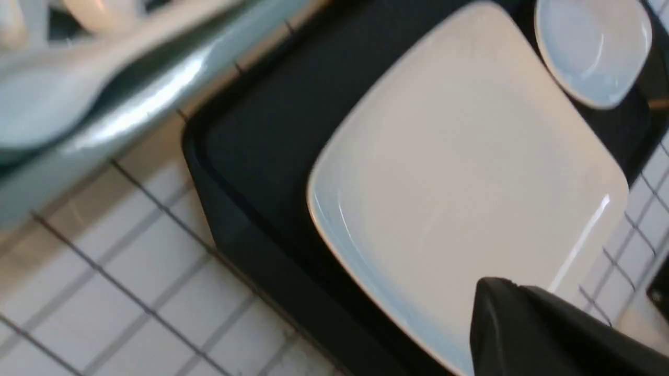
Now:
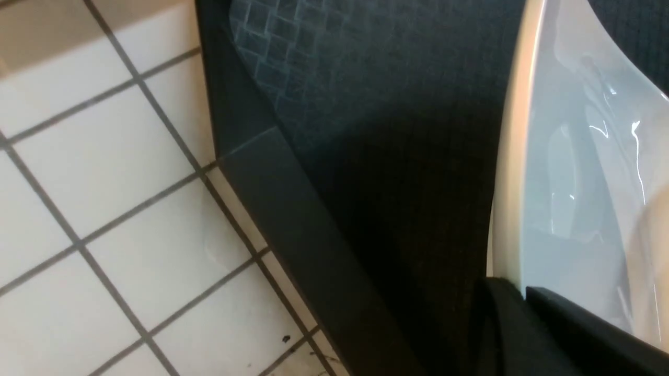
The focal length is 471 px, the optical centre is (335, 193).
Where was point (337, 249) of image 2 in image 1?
[311, 274]
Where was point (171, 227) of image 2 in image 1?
[207, 278]
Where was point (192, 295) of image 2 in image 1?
[229, 316]
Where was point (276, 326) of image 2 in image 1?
[284, 323]
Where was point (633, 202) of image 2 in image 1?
[527, 180]
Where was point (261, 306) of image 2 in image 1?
[272, 313]
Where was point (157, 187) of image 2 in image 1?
[193, 256]
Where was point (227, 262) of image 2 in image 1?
[245, 291]
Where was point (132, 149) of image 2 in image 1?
[174, 237]
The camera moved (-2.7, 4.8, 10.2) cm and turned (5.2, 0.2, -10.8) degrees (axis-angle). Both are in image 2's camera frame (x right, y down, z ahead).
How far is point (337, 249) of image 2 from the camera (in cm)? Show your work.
Match in image 1: (311, 274)
Lens distortion: small
Without the rotation = (311, 274) rotated by (-5.2, -0.2, 10.8) degrees = (290, 312)
Parallax in y = 312 - 249 = 63 px
Pixels from centre = 312 - 193 = 119 px
Depth = (focal length * move down - pixels from centre * move ahead) / parallax = (471 * 4.8 - 119 * 10.2) / 63 = (2260.8 - 1213.8) / 63 = 1047 / 63 = 16.6 cm
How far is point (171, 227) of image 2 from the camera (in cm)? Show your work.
Match in image 1: (207, 278)
Lens distortion: small
Without the rotation = (207, 278) rotated by (-5.2, -0.2, 10.8) degrees = (185, 296)
Parallax in y = 296 - 227 = 69 px
Pixels from centre = 296 - 193 = 103 px
Depth = (focal length * move down - pixels from centre * move ahead) / parallax = (471 * 4.8 - 103 * 10.2) / 69 = (2260.8 - 1050.6) / 69 = 1210.2 / 69 = 17.5 cm
